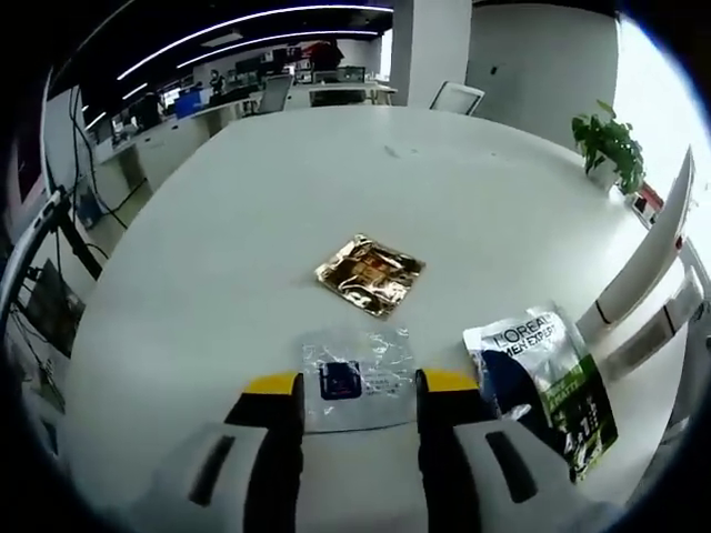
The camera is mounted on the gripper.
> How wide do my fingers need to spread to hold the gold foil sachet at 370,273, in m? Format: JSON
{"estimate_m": 0.065}
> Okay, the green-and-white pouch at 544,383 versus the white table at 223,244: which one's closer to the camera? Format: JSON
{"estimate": "green-and-white pouch"}
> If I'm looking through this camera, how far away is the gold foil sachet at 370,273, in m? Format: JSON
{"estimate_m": 0.178}
